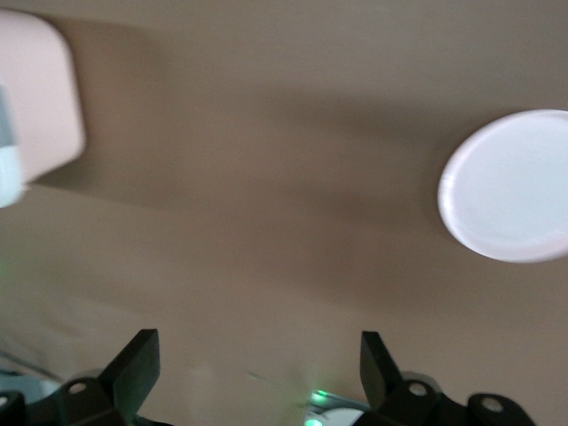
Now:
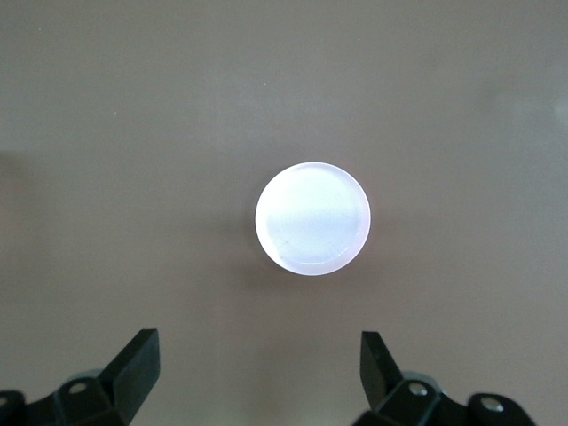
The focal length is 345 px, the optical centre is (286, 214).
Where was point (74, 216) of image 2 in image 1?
[214, 123]
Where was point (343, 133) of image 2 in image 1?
out of view
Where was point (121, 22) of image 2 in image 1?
out of view
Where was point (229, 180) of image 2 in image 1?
[422, 113]
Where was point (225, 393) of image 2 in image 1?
[340, 342]
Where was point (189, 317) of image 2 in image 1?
[322, 262]
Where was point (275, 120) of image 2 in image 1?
[526, 32]
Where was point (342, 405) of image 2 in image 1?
[464, 387]
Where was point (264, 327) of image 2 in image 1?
[406, 294]
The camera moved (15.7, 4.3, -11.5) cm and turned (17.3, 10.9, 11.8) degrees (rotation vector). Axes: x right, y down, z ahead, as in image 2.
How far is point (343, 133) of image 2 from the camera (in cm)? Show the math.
In image 1: out of view, so can't triangulate
Depth by eye ≈ 55.2 cm
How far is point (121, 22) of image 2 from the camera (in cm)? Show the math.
In image 1: out of view, so can't triangulate
Depth by eye ≈ 52.3 cm
